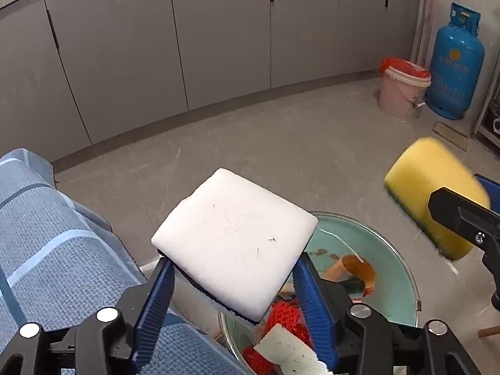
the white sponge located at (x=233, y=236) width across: 5.6 centimeters.
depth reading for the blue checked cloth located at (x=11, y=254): 17.7 centimeters.
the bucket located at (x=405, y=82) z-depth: 99.9 centimeters.
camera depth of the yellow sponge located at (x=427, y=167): 12.4 centimeters.
